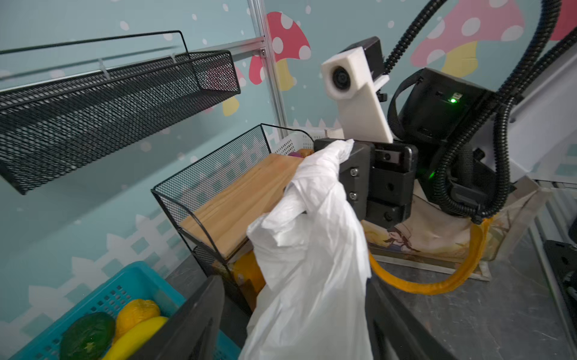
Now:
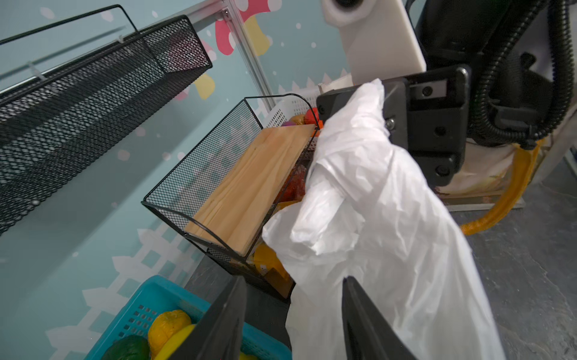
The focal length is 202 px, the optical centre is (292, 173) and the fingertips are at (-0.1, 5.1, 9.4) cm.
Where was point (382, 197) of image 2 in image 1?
[320, 209]
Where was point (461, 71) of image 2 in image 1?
[407, 149]
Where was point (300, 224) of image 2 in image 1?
[270, 217]
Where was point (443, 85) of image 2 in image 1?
[397, 155]
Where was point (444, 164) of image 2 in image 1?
[389, 212]
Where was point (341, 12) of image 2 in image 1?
[336, 91]
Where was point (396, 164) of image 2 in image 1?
[332, 191]
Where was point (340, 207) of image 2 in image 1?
[300, 214]
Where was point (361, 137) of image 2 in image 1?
[320, 171]
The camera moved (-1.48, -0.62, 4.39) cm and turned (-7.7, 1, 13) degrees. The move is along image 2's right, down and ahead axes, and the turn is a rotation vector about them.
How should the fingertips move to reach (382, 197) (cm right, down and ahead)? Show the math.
Match in image 1: (320, 209)
Lens distortion: small
Corrected for the turn = (320, 209) rotated by (7.7, -1, -13) degrees = (320, 175)
Shift in x = 320 - 382 = -62 px
Pixels from centre = 320 - 292 = 28 px
Depth = (focal length · move right - pixels from centre · move ahead) / shift = (202 · (-1.48) - 28 · 4.39) / (-62) = (-298.96 - 122.92) / (-62) = -421.88 / (-62) = 6.8 cm
Right of the camera = (x - centre x) · depth / focal length = (382 - 292) · 6.8 / 202 = 3.0 cm
Down from the camera = (y - centre y) · depth / focal length = (197 - 173) · 6.8 / 202 = 0.8 cm
Offset = (right, down, depth) - fingertips = (3.0, 0.8, 6.8) - (-0.1, 5.1, 9.4) = (3.1, -4.3, -2.6) cm
Between the fingers? no
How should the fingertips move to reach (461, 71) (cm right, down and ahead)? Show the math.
Match in image 1: (407, 149)
Lens distortion: small
Corrected for the turn = (407, 149) rotated by (7.7, -1, -13) degrees = (395, 96)
Shift in x = 395 - 461 = -66 px
Pixels from centre = 395 - 292 = 103 px
Depth = (focal length · move right - pixels from centre · move ahead) / shift = (202 · (-1.48) - 103 · 4.39) / (-66) = (-298.96 - 452.17) / (-66) = -751.13 / (-66) = 11.4 cm
Right of the camera ≈ 9.6 cm
Down from the camera ≈ -5.4 cm
Offset = (right, down, depth) - fingertips = (9.6, -5.4, 11.4) - (-0.1, 5.1, 9.4) = (9.7, -10.5, 2.0) cm
Between the fingers? no
